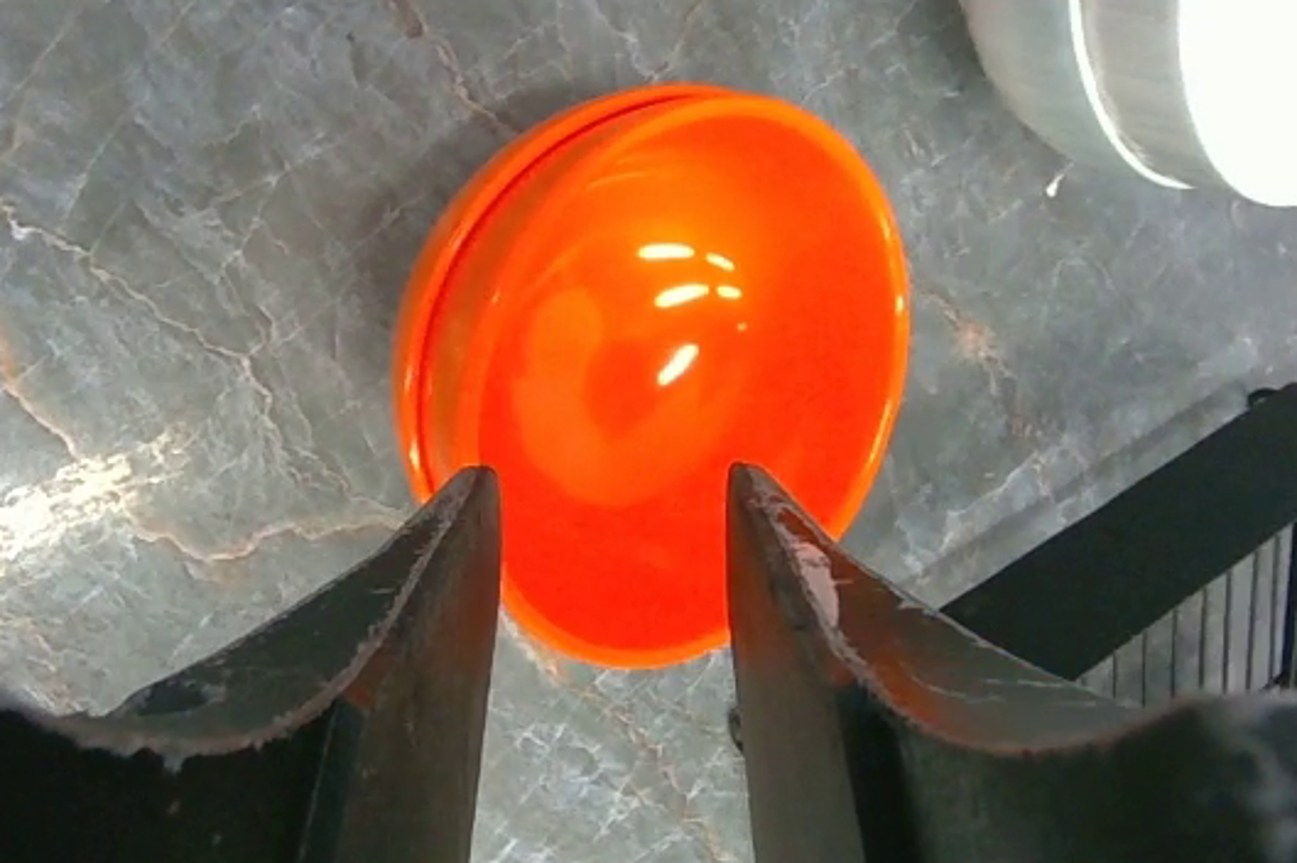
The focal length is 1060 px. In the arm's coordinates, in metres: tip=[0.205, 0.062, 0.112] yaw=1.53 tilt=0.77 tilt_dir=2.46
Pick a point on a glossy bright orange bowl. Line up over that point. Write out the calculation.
Glossy bright orange bowl: pixel (653, 337)
Spot straight below the gripper: (487, 408)
Gap right in the image ≈ 0.057 m
Gap up in the image ≈ -0.004 m
Image right, in the arm's axes = (cos(yaw), sin(yaw)) = (cos(1.53), sin(1.53)) = (0.041, 0.999)
Image up, in the arm's axes = (-sin(yaw), cos(yaw)) = (-0.999, 0.041)
Move = gap right × image right + gap up × image up = 0.057 × (0.041, 0.999) + (-0.004) × (-0.999, 0.041) = (0.006, 0.057) m
Target = tip + move = (0.205, 0.062) + (0.006, 0.057) = (0.211, 0.119) m
Distance to move = √(0.006² + 0.057²) = 0.057 m
Lined up already (within 0.02 m)? 0.057 ≥ 0.02, so no
